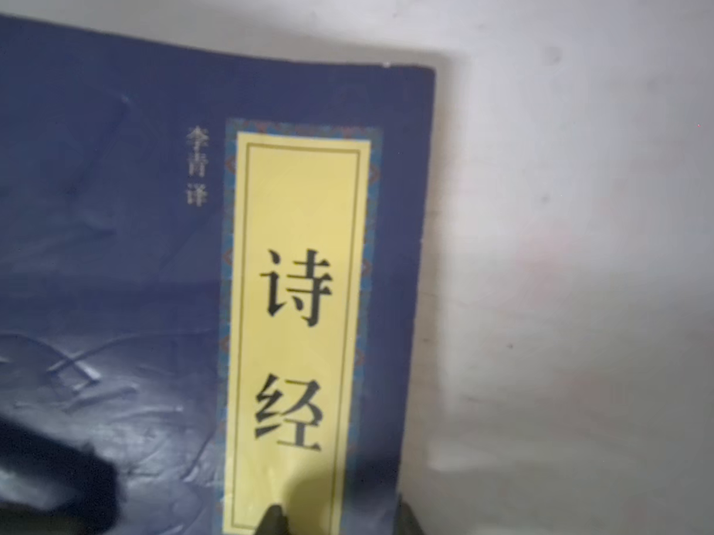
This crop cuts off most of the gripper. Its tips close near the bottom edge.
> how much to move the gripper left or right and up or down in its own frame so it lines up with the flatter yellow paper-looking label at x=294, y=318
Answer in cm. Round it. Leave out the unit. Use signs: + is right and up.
(-1, 4)
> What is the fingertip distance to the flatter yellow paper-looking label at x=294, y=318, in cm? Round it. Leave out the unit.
5
